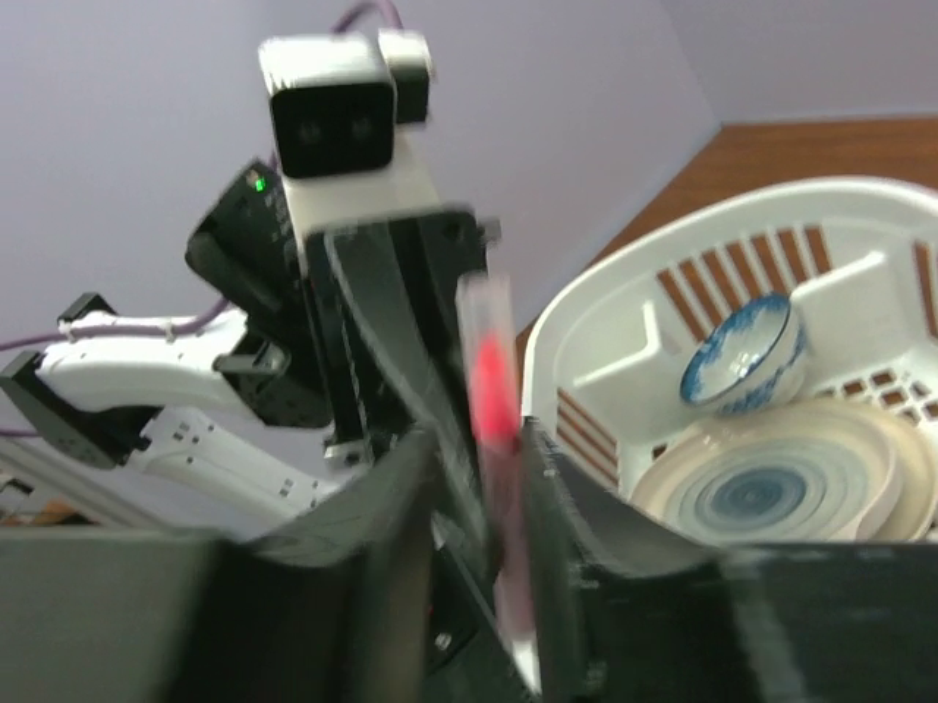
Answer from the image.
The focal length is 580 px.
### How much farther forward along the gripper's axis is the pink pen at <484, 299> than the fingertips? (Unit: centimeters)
1.3 centimeters

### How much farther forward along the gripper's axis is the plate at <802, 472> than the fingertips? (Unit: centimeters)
11.6 centimeters

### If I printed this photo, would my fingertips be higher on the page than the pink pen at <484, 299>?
no

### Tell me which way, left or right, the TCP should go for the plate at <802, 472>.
right

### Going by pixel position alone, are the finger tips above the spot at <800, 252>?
no

